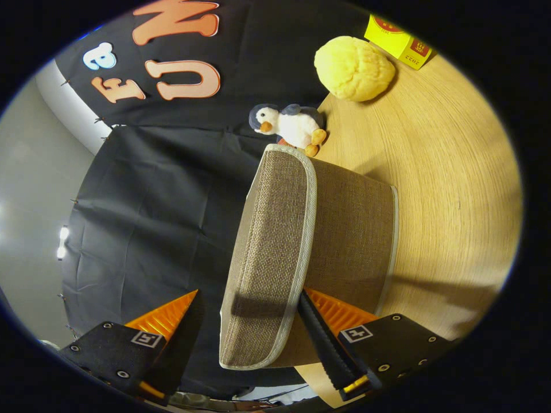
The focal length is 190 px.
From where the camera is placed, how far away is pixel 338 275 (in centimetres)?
15.4

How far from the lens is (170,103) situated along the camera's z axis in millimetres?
694

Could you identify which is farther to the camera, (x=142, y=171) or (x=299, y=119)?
(x=142, y=171)

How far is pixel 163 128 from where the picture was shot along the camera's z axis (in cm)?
90.6

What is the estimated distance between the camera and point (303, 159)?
0.473ft

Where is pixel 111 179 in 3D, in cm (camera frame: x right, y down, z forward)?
(-96.6, -20.5, 79.6)

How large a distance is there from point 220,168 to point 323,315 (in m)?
0.95

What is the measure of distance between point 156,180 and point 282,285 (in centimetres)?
100.0

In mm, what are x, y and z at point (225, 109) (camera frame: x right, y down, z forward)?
(-214, -527, 751)

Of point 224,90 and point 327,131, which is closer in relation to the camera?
point 327,131

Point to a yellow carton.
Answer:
[399,37]

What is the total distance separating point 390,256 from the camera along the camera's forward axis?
0.18 meters

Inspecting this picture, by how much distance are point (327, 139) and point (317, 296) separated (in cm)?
44.0

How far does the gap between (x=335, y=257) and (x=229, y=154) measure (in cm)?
92.0

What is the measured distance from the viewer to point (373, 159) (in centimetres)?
26.6

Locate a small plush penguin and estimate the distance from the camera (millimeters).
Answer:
[290,126], 442 millimeters

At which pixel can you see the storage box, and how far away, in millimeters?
(348, 241), 164 millimeters

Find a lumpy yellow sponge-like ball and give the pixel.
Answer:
(353, 67)

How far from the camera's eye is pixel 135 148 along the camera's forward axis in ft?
2.89

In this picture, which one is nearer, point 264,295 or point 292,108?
point 264,295

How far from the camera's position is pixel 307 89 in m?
0.55
